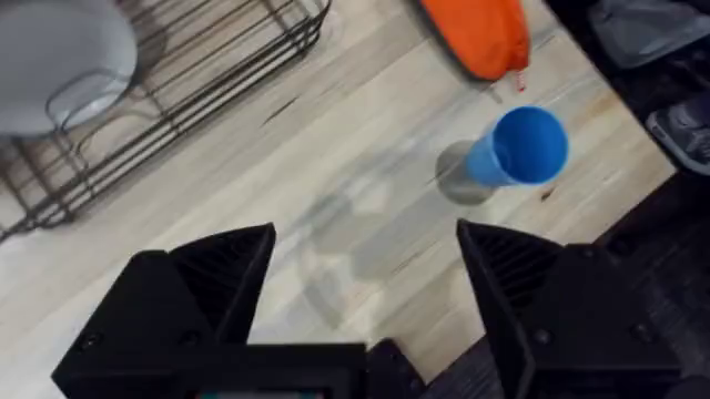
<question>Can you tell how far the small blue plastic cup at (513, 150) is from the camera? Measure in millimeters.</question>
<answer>460 mm.</answer>
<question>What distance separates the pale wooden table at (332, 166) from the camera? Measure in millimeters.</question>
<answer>469 mm.</answer>
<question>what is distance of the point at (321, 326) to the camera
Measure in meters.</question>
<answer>0.452 m.</answer>
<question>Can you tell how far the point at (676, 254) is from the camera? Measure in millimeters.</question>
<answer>1430 mm.</answer>
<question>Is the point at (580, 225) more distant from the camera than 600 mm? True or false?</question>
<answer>False.</answer>
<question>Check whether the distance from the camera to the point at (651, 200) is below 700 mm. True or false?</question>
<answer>False.</answer>
